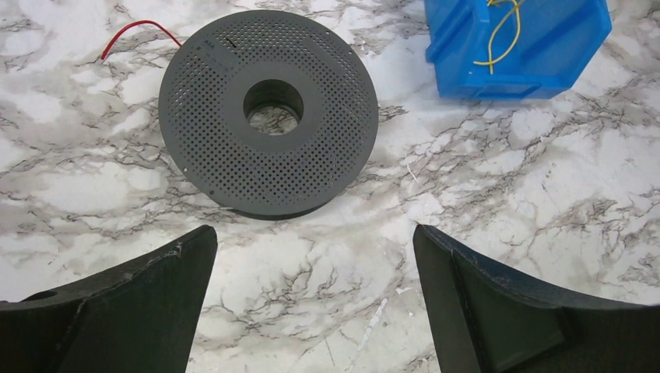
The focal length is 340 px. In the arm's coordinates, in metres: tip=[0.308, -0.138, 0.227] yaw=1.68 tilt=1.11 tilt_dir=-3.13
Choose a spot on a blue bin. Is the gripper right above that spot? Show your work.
Blue bin: pixel (566, 25)
Where the gripper would land: (286, 253)
Error right in the image ≈ 0.305 m
Error up in the image ≈ 0.252 m
Image right, in the arm's axes = (cos(yaw), sin(yaw)) = (cos(1.68), sin(1.68)) = (-0.109, 0.994)
Image up, in the arm's axes = (-sin(yaw), cos(yaw)) = (-0.994, -0.109)
Move = error right * image right + error up * image up = 0.305 * (-0.109, 0.994) + 0.252 * (-0.994, -0.109) = (-0.284, 0.276) m
Goal = tip + move = (0.308, -0.138) + (-0.284, 0.276) = (0.024, 0.138) m
Length of the move = sqrt((-0.284)^2 + 0.276^2) = 0.396 m
Lined up (within 0.02 m)? 0.396 >= 0.02, so no
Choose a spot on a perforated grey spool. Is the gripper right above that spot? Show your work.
Perforated grey spool: pixel (265, 58)
Where the gripper would land: (286, 253)
Error right in the image ≈ -0.030 m
Error up in the image ≈ 0.176 m
Image right, in the arm's axes = (cos(yaw), sin(yaw)) = (cos(1.68), sin(1.68)) = (-0.109, 0.994)
Image up, in the arm's axes = (-sin(yaw), cos(yaw)) = (-0.994, -0.109)
Move = error right * image right + error up * image up = -0.030 * (-0.109, 0.994) + 0.176 * (-0.994, -0.109) = (-0.172, -0.049) m
Goal = tip + move = (0.308, -0.138) + (-0.172, -0.049) = (0.136, -0.187) m
Length of the move = sqrt((-0.172)^2 + (-0.049)^2) = 0.179 m
Lined up (within 0.02 m)? 0.179 >= 0.02, so no
